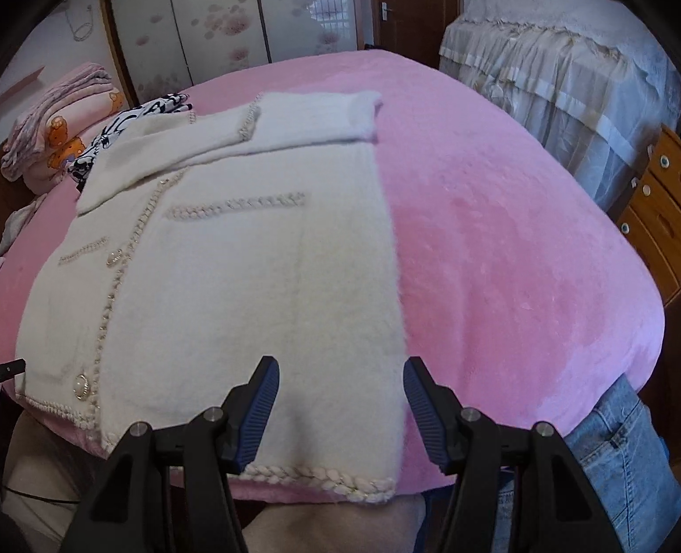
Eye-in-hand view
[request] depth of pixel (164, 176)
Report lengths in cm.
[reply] 31.7cm
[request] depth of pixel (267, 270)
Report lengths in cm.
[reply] 18.3cm
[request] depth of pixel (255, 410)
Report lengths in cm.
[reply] 8.1cm
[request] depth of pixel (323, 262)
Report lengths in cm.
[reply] 18.3cm
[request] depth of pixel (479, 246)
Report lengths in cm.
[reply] 18.6cm
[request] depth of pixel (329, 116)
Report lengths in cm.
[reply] 34.5cm
